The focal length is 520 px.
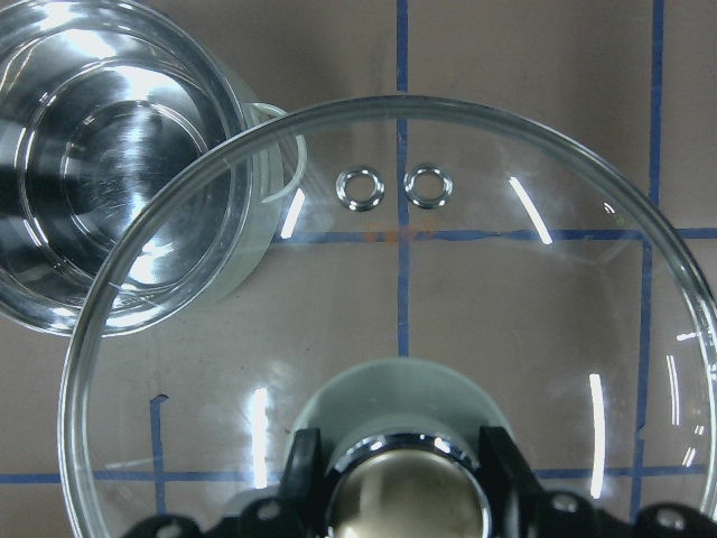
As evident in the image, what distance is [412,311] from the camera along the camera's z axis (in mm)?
498

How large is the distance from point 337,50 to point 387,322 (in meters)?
0.257

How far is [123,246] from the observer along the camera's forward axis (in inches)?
7.14

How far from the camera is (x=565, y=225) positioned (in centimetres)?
48.6

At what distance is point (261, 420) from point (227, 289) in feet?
0.447

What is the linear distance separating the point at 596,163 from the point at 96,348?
0.189 meters

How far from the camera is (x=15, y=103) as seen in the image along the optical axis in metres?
0.402

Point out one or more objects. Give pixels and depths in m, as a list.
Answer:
- lid [448,303]: 0.497 m

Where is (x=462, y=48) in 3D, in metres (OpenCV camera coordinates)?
(0.089, -0.199, 0.474)

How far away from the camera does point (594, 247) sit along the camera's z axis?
0.488m

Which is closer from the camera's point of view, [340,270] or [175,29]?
[175,29]

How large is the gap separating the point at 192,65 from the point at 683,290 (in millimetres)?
329

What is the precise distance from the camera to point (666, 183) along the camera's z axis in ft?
1.588

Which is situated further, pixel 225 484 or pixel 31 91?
pixel 225 484

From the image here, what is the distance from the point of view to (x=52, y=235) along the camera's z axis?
17.01 inches

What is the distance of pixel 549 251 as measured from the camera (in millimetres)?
490

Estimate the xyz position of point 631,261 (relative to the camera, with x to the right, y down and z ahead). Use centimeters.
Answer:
(25.1, -0.4, 48.8)

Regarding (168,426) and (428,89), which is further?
(168,426)
